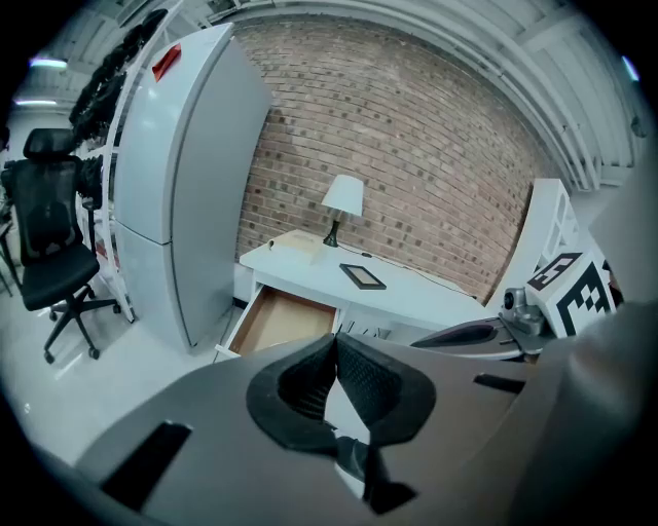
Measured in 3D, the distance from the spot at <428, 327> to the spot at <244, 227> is 44.9 in.
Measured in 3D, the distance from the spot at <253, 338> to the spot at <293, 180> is 33.4 in.
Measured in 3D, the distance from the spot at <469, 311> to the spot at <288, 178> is 47.8 in.
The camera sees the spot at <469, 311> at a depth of 22.9 in.
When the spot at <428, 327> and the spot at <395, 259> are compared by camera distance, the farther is the spot at <395, 259>.
